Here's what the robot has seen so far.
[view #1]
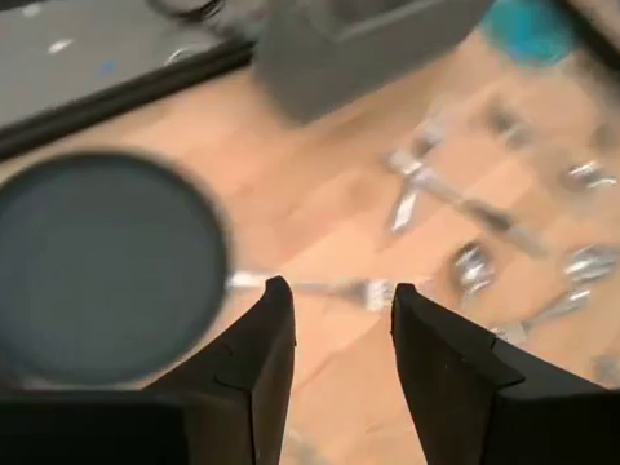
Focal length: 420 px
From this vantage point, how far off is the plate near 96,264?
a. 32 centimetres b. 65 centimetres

a

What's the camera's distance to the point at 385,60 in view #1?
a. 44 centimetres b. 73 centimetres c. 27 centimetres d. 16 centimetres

a

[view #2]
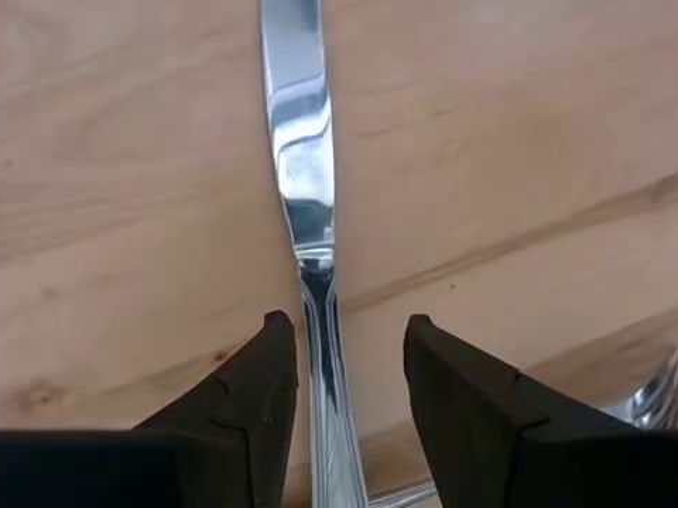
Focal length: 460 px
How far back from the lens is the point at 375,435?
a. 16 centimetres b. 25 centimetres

a

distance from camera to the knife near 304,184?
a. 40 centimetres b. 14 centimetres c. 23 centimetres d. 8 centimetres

b

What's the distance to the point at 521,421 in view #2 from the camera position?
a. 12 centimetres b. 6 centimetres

b

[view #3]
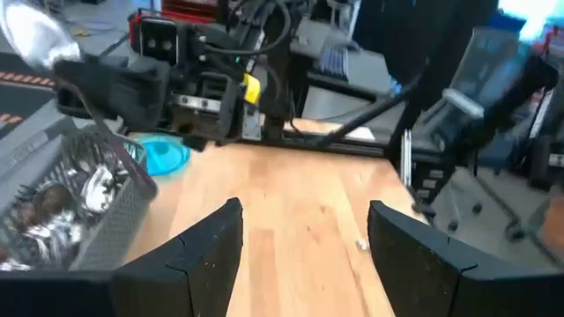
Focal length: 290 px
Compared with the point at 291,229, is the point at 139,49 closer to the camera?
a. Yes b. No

a

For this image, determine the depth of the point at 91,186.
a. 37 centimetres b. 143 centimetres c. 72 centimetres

a

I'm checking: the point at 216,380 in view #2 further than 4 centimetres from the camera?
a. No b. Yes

b

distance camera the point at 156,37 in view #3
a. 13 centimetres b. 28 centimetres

b

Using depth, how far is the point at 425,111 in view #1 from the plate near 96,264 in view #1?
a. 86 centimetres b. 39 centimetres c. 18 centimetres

b

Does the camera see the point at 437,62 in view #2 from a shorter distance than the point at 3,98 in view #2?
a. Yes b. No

b

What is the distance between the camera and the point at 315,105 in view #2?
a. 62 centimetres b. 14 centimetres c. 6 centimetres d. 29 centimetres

b

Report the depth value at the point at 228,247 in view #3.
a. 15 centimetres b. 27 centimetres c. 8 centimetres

c

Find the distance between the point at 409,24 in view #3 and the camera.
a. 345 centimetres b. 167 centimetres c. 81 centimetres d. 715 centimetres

a

